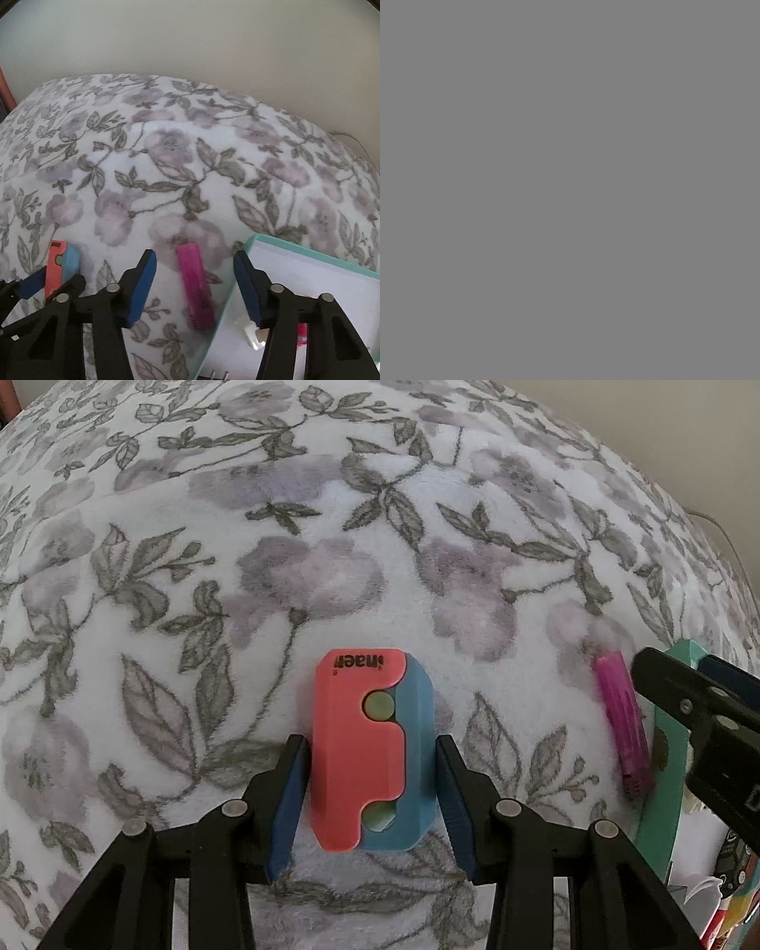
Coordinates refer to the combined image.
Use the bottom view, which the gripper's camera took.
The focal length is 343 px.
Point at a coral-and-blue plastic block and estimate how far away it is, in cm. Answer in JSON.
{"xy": [373, 754], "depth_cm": 10.6}
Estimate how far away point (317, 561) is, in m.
0.154
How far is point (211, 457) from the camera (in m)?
0.173
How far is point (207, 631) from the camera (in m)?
0.135
